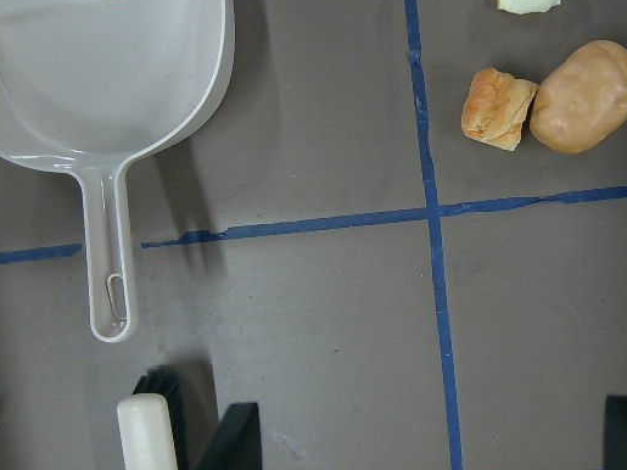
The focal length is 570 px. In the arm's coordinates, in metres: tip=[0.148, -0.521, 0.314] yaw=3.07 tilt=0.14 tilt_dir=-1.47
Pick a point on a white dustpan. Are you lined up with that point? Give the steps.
White dustpan: pixel (113, 61)
Where the gripper would land: (411, 285)
Offset right in the image: about -0.243 m
Offset up in the image: about 0.193 m
Image right, in the arm's axes = (cos(yaw), sin(yaw)) = (cos(3.07), sin(3.07)) = (-0.997, 0.072)
Image up, in the arm's axes = (-sin(yaw), cos(yaw)) = (-0.072, -0.997)
Move = offset right * image right + offset up * image up = -0.243 * (-0.997, 0.072) + 0.193 * (-0.072, -0.997) = (0.228, -0.210) m
New position = tip + move = (0.148, -0.521) + (0.228, -0.210) = (0.376, -0.731) m
Distance to move = sqrt(0.228^2 + (-0.210)^2) = 0.310 m
Lined up (within 0.02 m)? 0.310 >= 0.02, so no
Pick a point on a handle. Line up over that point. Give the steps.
Handle: pixel (106, 208)
Where the gripper would land: (411, 285)
Offset right in the image: about -0.220 m
Offset up in the image: about 0.068 m
Image right, in the arm's axes = (cos(yaw), sin(yaw)) = (cos(3.07), sin(3.07)) = (-0.997, 0.072)
Image up, in the arm's axes = (-sin(yaw), cos(yaw)) = (-0.072, -0.997)
Move = offset right * image right + offset up * image up = -0.220 * (-0.997, 0.072) + 0.068 * (-0.072, -0.997) = (0.214, -0.084) m
New position = tip + move = (0.148, -0.521) + (0.214, -0.084) = (0.362, -0.605) m
Distance to move = sqrt(0.214^2 + (-0.084)^2) = 0.230 m
Lined up already (within 0.02 m)? 0.230 >= 0.02, so no
